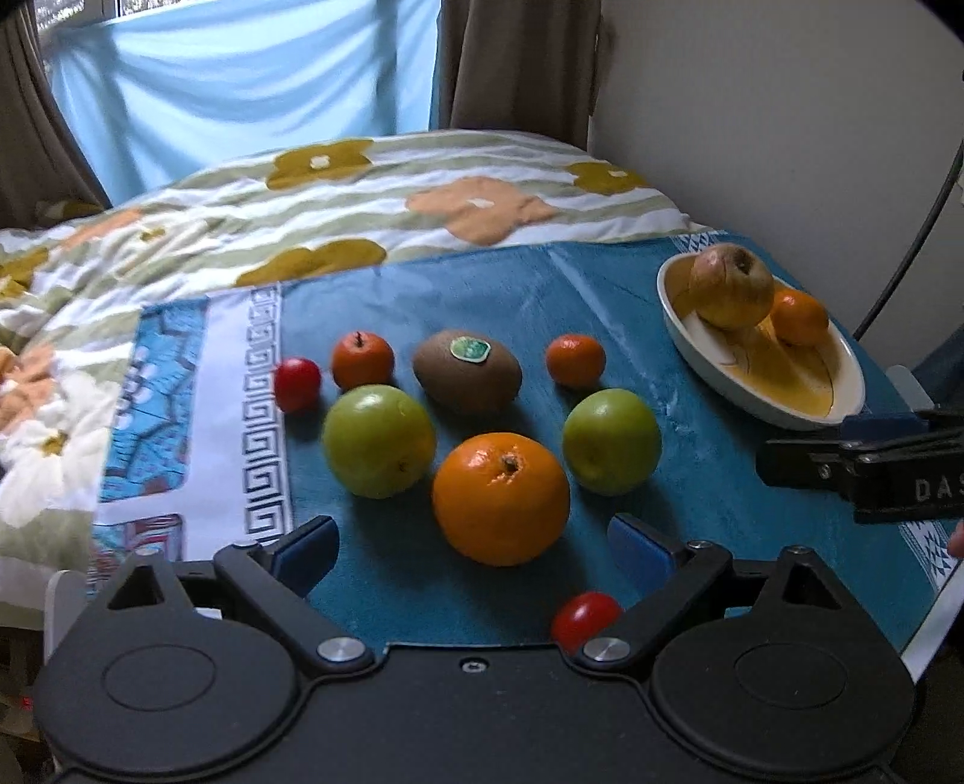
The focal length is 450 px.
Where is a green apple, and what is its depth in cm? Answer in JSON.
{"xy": [376, 433], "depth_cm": 19.8}
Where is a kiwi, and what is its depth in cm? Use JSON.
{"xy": [460, 385], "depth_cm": 24.0}
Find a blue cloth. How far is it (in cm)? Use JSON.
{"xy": [165, 93], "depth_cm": 88.5}
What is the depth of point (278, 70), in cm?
101.3
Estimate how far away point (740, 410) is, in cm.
27.7
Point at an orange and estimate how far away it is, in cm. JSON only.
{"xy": [500, 491], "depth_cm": 18.0}
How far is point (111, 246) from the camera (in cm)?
69.1
